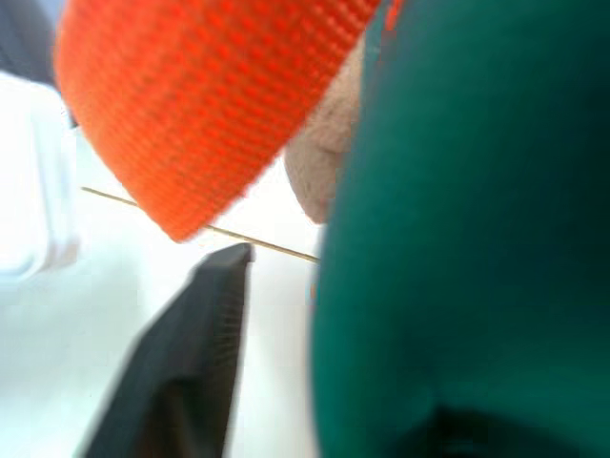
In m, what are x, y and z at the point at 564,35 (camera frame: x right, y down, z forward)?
(0.036, -0.026, 0.051)

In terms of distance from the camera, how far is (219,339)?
0.212 feet

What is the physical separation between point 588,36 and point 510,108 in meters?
0.012

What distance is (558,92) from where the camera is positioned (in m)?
0.053

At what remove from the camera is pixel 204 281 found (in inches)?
3.00

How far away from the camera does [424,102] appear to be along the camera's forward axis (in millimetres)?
64

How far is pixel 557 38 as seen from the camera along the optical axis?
0.051m

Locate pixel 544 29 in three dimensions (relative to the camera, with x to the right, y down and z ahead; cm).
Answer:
(3.3, -2.7, 5.0)

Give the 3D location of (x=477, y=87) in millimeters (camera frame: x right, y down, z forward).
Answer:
(26, -21, 55)

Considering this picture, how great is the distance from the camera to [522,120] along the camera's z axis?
5.4 centimetres

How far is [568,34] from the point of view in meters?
0.050

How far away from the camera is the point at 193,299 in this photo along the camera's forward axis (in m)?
0.071

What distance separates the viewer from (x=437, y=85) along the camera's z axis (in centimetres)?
6.2
